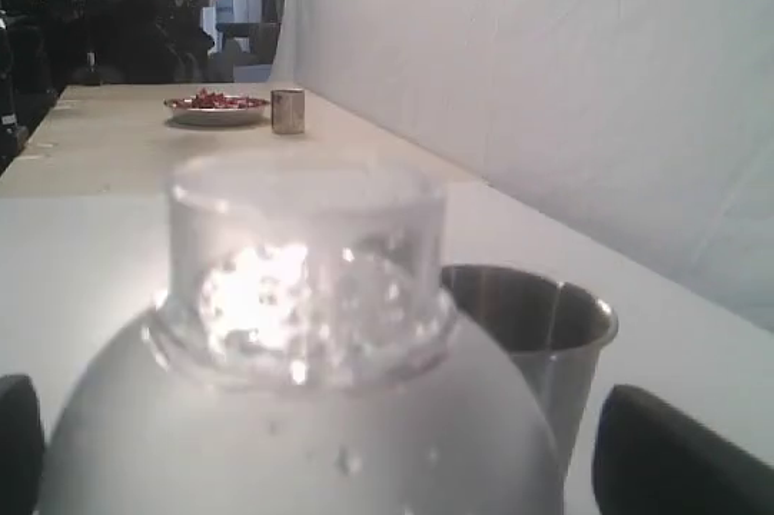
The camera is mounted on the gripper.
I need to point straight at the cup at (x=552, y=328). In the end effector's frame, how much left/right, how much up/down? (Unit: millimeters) 104mm to the right and 60mm down.
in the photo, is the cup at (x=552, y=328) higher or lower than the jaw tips Higher.
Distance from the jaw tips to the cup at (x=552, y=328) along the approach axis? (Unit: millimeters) Approx. 176mm.
